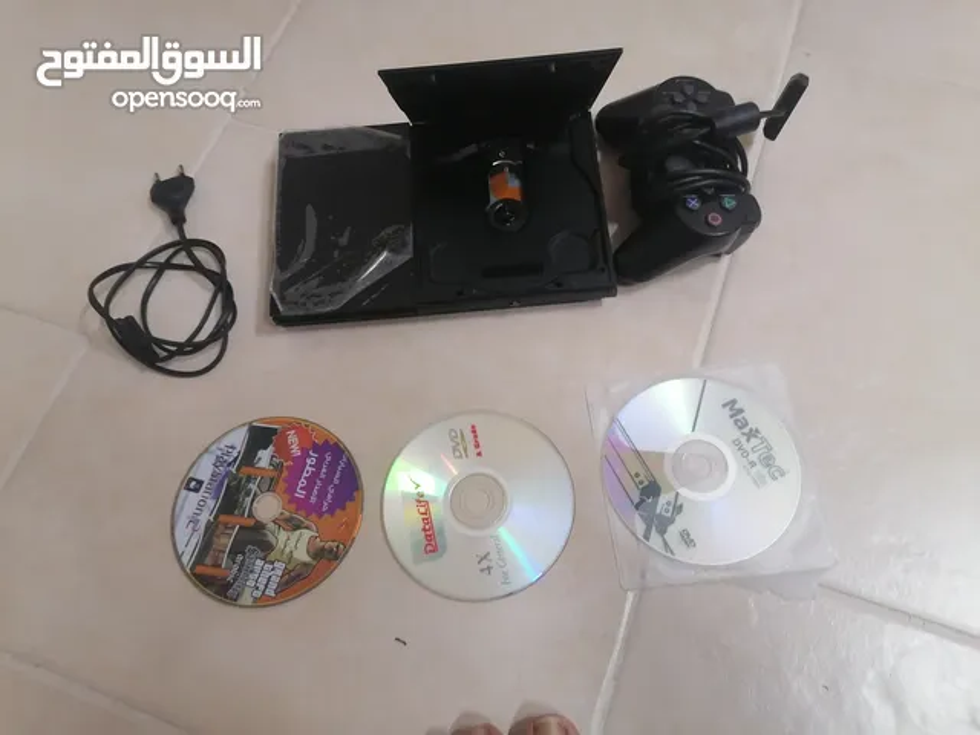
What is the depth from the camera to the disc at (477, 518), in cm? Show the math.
Edge pixels: (381, 506), (575, 506)
Actual size parallel to the image plane: about 12.0 cm
Size in pixels = 575 - 381 = 194 px
Focal length: about 760 px
Depth = focal length * actual size / size in pixels = 760 * 12.0 / 194 = 47.0 cm
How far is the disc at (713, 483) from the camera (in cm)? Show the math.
Edge pixels: (601, 468), (802, 468)
Actual size parallel to the image plane: about 12.4 cm
Size in pixels = 802 - 601 = 201 px
Depth = focal length * actual size / size in pixels = 760 * 12.4 / 201 = 46.9 cm
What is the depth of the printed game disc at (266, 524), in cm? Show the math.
Edge pixels: (171, 512), (362, 512)
Actual size parallel to the image plane: about 11.9 cm
Size in pixels = 362 - 171 = 191 px
Depth = focal length * actual size / size in pixels = 760 * 11.9 / 191 = 47.4 cm
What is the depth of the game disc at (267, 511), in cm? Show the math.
Edge pixels: (171, 513), (363, 513)
Actual size parallel to the image plane: about 12.0 cm
Size in pixels = 363 - 171 = 192 px
Depth = focal length * actual size / size in pixels = 760 * 12.0 / 192 = 47.5 cm
